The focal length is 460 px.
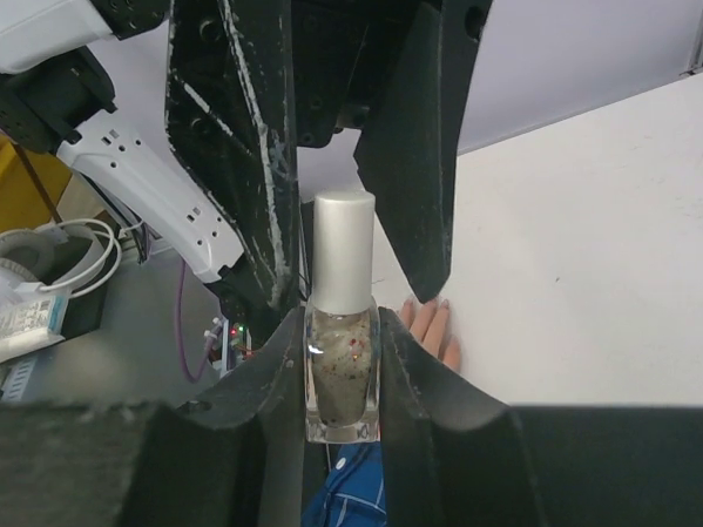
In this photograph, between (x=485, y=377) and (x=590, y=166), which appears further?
(x=590, y=166)

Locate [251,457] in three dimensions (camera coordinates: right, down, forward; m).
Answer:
(-0.013, 0.026, 0.060)

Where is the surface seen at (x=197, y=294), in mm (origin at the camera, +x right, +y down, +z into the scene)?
(-241, 48, 715)

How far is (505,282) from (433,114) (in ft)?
1.534

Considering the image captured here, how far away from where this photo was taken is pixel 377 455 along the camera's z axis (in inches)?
16.46

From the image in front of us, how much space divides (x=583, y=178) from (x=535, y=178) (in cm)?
6.4

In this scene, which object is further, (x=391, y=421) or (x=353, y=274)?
(x=353, y=274)

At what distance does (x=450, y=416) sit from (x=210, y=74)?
0.118 m

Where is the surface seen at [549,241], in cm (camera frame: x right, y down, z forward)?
(25.6, -2.9, 58.9)

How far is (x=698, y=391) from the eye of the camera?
16.67 inches

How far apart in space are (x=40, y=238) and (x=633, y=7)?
1.066 m

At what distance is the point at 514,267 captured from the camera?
1.898ft

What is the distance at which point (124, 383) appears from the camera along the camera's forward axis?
63.4 cm

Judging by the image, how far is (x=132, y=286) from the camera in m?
0.774

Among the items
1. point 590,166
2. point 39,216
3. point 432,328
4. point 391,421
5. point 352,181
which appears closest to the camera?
point 391,421

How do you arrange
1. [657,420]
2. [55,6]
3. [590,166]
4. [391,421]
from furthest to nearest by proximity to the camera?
1. [590,166]
2. [55,6]
3. [391,421]
4. [657,420]

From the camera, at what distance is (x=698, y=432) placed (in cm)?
3.3

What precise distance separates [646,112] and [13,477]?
2.804 feet

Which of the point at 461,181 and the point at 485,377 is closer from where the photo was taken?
the point at 485,377

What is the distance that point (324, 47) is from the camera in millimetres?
151

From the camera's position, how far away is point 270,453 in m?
0.074

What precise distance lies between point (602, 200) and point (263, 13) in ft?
2.014

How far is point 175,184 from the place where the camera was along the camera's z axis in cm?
46.0
